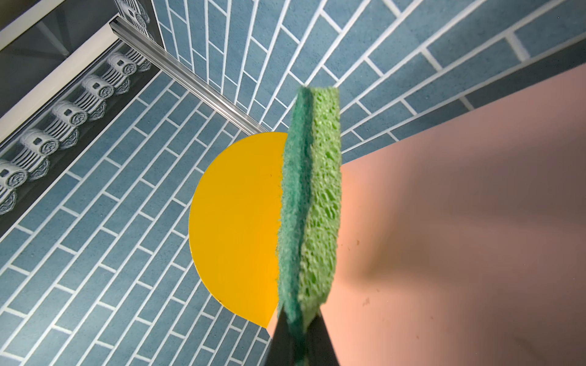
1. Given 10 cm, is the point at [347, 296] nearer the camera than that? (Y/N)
N.
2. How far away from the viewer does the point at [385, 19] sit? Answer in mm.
242 mm.
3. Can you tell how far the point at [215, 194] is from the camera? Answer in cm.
20.9 cm.
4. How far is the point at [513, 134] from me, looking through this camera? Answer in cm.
11.0 cm.
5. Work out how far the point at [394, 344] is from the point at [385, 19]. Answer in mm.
301 mm.
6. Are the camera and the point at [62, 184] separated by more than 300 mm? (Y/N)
Y.
